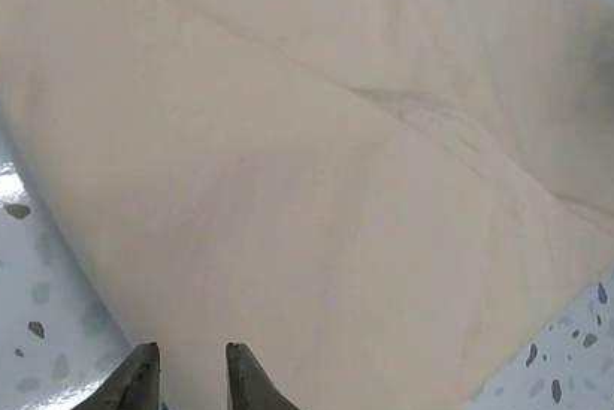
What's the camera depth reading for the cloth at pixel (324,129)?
0.321 m
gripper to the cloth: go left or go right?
Right
